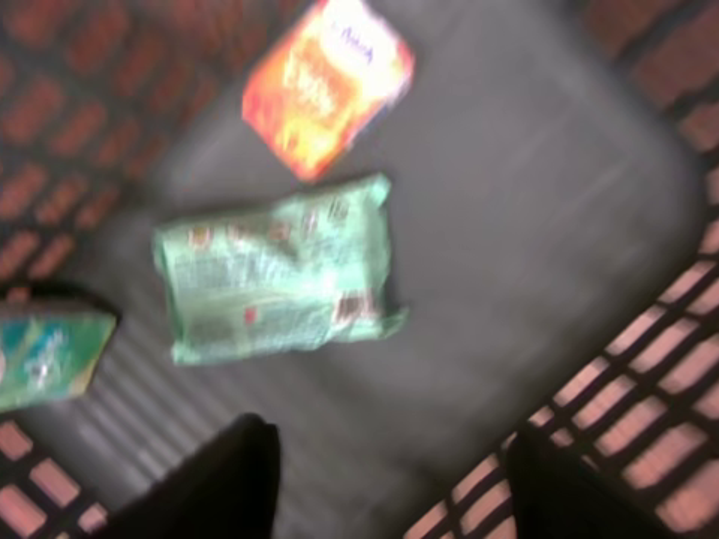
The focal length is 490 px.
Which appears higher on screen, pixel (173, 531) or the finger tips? In the image, the finger tips appear higher than pixel (173, 531).
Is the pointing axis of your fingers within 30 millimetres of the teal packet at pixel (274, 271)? No
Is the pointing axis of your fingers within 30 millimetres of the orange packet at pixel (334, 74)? No
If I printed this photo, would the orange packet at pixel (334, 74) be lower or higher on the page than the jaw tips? In the photo, the orange packet at pixel (334, 74) appears higher than the jaw tips.
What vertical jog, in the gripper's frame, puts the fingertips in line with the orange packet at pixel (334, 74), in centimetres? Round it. Shift 5 centimetres up.
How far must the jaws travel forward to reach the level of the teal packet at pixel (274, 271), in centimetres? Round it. Approximately 15 centimetres.
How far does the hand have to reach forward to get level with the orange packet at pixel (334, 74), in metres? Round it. 0.18 metres along the approach axis.
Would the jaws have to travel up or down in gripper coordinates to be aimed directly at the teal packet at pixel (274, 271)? Go down.
